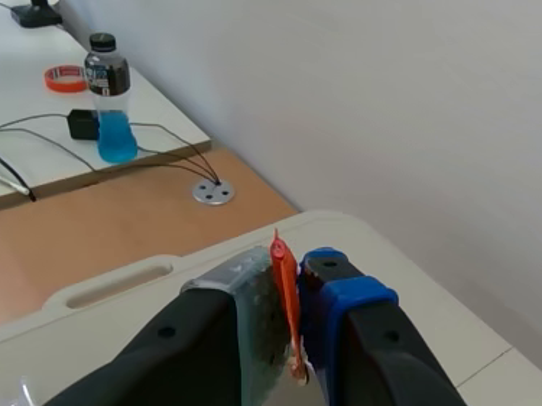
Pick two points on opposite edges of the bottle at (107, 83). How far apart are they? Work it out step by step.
Actual size ~ 22.2 cm
Edge pixels: (103, 34), (116, 162)
Size in pixels = sqrt((116 - 103)**2 + (162 - 34)**2) = 129 px
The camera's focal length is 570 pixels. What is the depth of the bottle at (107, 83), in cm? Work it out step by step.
Distance from the camera = focal length * actual size / size in pixels = 570 * 22.2 / 129 = 98.1 cm
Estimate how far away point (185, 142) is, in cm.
108.1
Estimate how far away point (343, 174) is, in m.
0.864
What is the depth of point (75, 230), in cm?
88.1
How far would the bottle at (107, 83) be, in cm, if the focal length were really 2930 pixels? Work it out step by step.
Distance from the camera = focal length * actual size / size in pixels = 2930 * 22.2 / 129 = 504.2 cm
